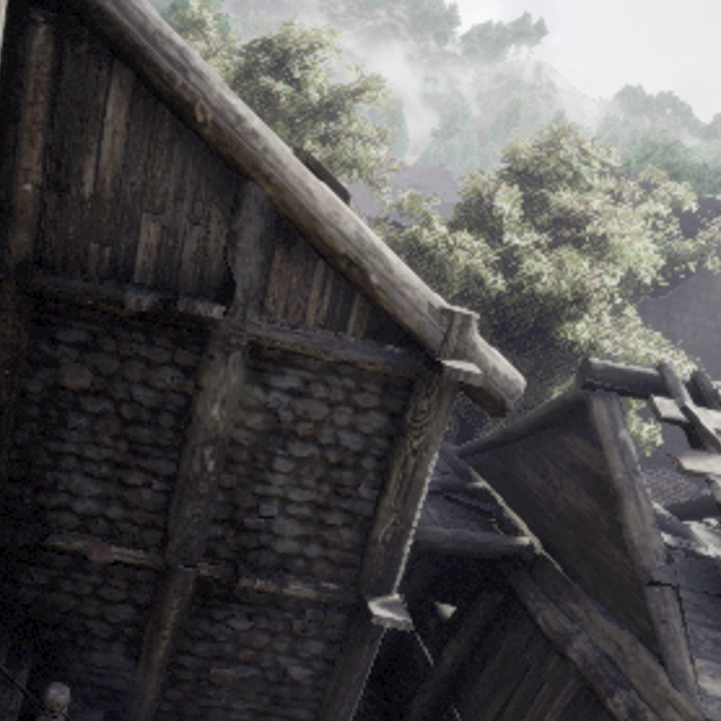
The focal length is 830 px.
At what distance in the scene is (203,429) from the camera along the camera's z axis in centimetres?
910

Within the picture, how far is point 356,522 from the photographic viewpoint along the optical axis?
9.95 meters

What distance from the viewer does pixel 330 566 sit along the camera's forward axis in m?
9.96

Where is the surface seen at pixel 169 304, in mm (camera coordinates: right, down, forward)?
(-1992, -575, 8635)

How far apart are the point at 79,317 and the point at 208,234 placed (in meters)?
1.62

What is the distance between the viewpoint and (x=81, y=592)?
9.27 metres

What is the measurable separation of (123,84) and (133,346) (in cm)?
252

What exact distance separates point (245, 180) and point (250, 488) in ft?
10.9

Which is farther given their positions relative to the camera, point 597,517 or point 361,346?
point 597,517

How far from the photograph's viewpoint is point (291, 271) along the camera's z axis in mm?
9202

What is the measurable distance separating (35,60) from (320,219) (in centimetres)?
313

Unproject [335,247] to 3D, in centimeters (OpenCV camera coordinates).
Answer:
(-33, -111, 911)

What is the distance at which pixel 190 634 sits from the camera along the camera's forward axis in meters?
9.68

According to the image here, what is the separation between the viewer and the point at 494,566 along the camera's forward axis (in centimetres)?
1402

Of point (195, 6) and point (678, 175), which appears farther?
point (678, 175)

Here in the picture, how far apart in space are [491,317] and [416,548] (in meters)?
8.25

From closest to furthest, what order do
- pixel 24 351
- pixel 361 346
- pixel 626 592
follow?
pixel 24 351 → pixel 361 346 → pixel 626 592

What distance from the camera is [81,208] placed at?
8.52 metres

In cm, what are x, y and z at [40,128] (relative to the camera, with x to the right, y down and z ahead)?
(-314, -225, 817)

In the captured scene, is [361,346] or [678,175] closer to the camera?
[361,346]

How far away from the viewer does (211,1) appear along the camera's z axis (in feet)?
131

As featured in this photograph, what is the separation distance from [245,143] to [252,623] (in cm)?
541

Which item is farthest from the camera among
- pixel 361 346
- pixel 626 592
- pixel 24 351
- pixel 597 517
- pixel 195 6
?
pixel 195 6
